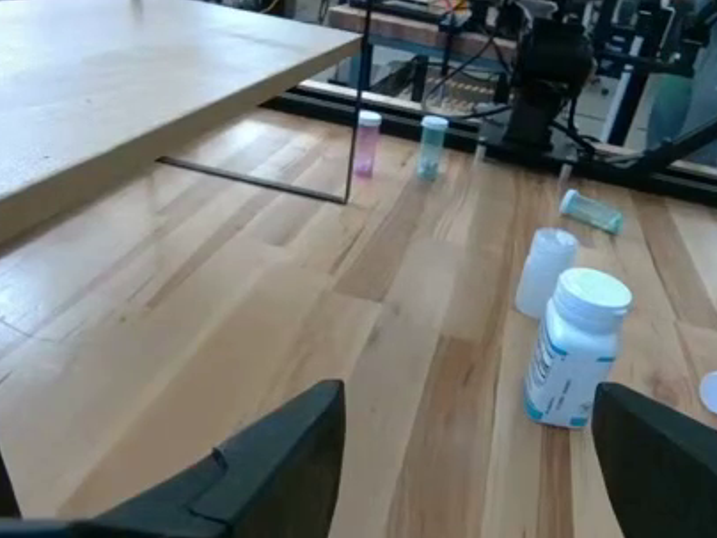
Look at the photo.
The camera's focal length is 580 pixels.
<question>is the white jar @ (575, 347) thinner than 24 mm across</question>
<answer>Nope</answer>
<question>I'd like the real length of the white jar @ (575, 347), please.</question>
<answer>Around 89 mm</answer>
